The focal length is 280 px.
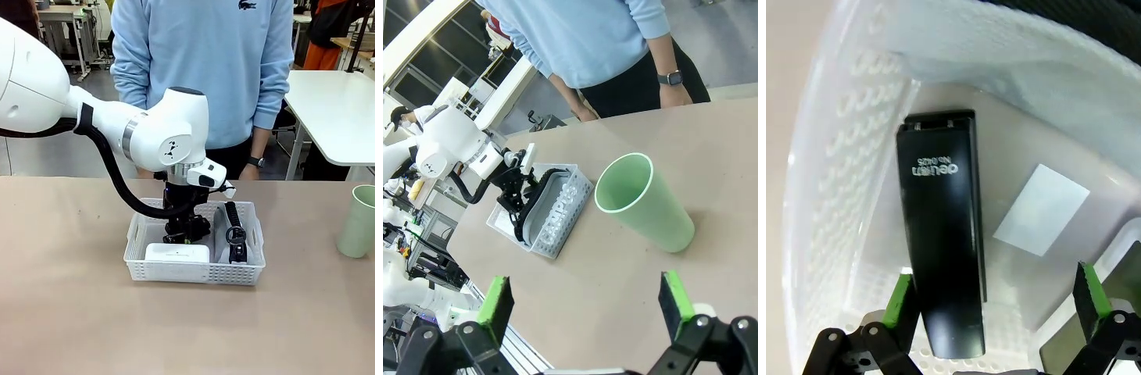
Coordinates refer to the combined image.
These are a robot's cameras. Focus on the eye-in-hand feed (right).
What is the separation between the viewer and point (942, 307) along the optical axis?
0.394 feet

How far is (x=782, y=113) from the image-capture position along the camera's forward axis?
0.420ft

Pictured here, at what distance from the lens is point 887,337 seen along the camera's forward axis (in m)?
0.093

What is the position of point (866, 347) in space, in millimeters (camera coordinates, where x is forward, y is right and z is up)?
(90, -33, -59)

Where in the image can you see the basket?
(832, 196)

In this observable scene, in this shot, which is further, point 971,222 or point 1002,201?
point 1002,201

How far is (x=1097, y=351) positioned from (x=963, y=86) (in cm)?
12.3

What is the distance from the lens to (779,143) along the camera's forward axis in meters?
0.133

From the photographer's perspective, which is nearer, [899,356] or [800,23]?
[899,356]

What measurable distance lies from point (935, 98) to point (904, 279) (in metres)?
0.088

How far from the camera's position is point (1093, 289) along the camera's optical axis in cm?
11.2

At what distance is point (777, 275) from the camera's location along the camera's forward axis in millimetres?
155

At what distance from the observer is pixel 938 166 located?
10.3 centimetres

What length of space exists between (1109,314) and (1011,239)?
71 millimetres

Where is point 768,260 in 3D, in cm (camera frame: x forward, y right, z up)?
(15.1, -11.9, -4.6)

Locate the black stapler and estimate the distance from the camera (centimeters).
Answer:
(943, 233), 11.0 centimeters

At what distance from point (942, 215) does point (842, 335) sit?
2.44 inches

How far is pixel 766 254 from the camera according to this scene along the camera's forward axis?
5.87 inches
